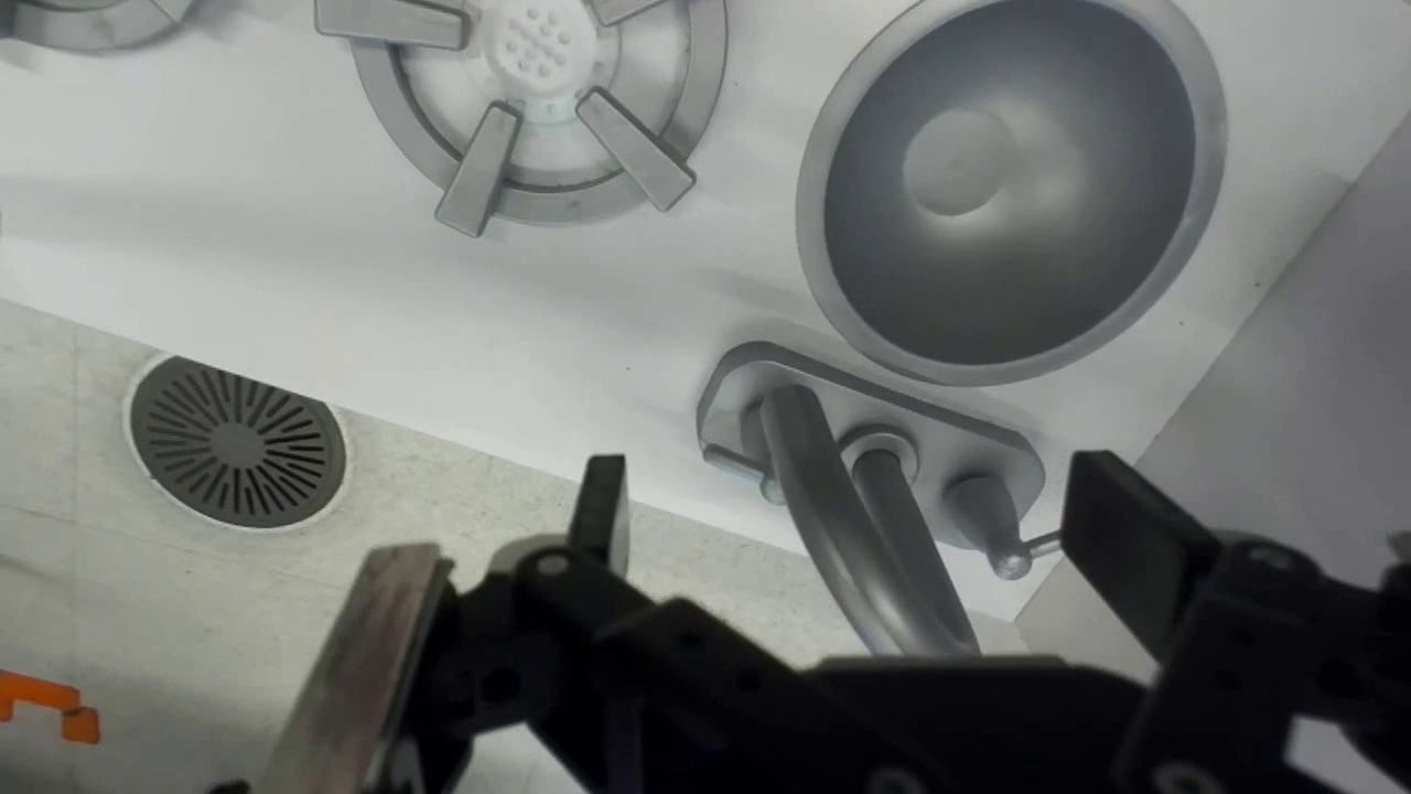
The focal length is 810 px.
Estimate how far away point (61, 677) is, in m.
1.139
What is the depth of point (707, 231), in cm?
32.2
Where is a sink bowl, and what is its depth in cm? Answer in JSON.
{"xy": [1011, 172], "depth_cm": 32.0}
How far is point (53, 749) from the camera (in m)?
1.208
